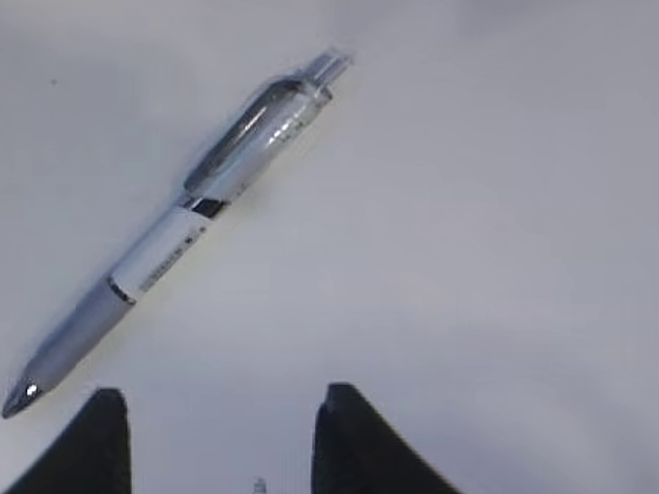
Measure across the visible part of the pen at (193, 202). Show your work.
Physical size ≈ 14.7 cm
Edges: (6, 398), (338, 52)
Size in the image = √((338 - 6)² + (398 - 52)²) = 480 px
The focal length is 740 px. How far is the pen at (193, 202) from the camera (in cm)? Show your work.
Depth = focal length × physical size / size in the image = 740 × 14.7 / 480 = 22.7 cm
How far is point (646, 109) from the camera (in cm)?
21.8
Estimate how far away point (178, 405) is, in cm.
23.7
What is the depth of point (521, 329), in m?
0.231
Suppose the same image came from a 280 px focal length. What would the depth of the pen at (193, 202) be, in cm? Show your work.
Depth = focal length × physical size / size in the image = 280 × 14.7 / 480 = 8.6 cm
